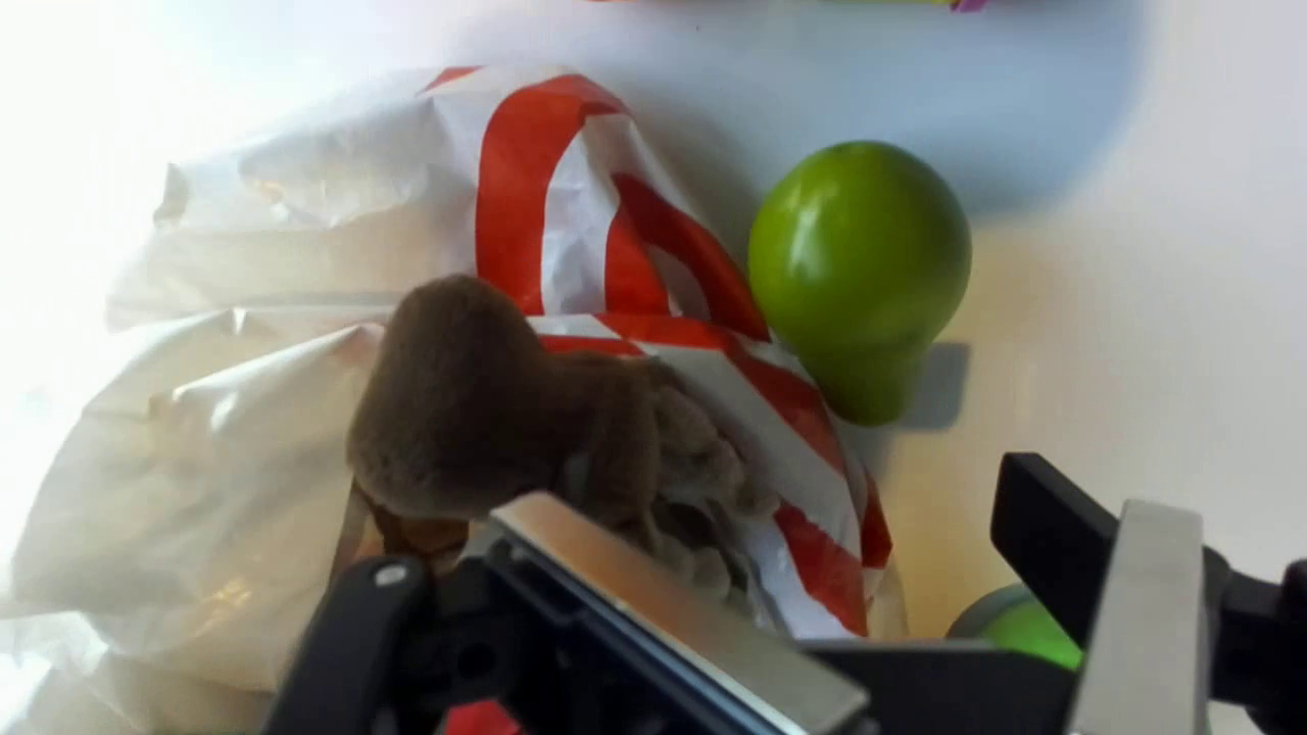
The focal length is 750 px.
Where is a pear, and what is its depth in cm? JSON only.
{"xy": [864, 259], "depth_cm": 21.1}
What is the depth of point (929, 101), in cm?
24.6
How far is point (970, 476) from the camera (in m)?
0.288
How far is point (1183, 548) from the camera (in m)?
0.118
